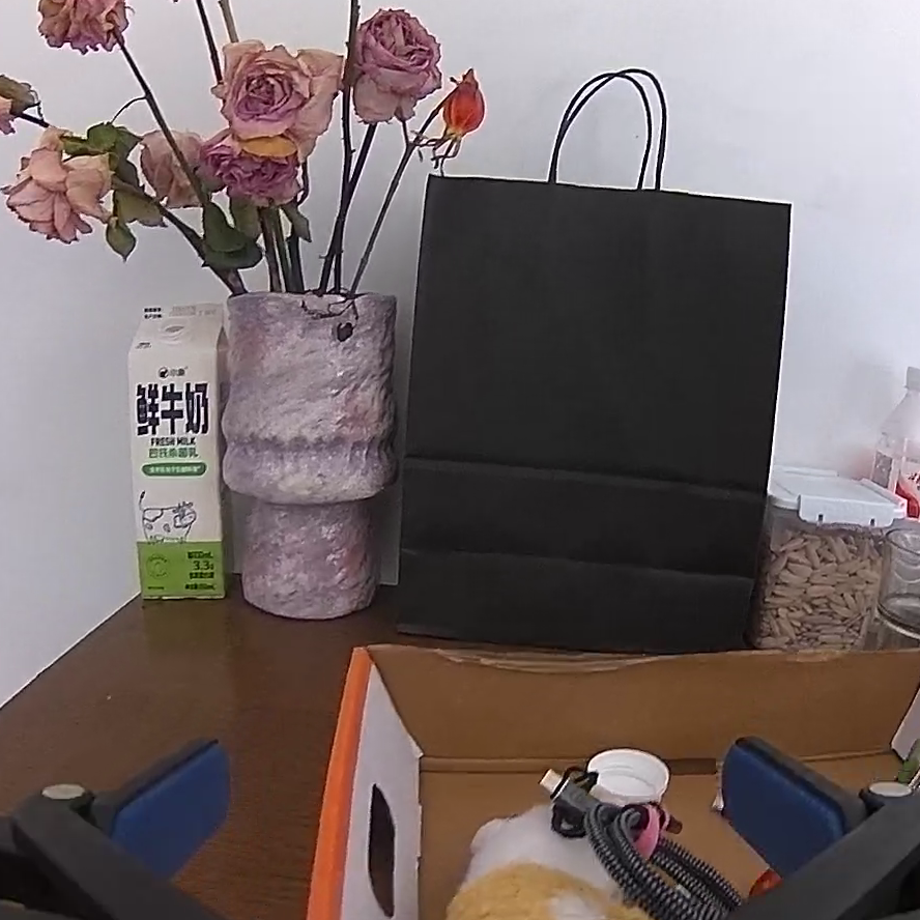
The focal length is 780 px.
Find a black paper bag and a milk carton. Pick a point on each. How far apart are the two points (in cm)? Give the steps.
Black paper bag: at (596, 353), depth ≈ 50.2 cm
Milk carton: at (175, 376), depth ≈ 54.3 cm
Offset across the image ≈ 30.7 cm
Depth offset = 54.3 - 50.2 = 4.1 cm
Distance = √(offset across the image² + depth offset²) = √(30.7² + 4.1²) = 31.0 cm
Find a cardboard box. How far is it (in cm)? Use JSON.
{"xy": [446, 741], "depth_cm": 38.9}
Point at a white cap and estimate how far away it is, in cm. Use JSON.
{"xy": [619, 765], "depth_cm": 37.5}
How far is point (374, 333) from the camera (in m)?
0.526
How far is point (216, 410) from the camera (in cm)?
55.6
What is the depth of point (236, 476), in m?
0.541
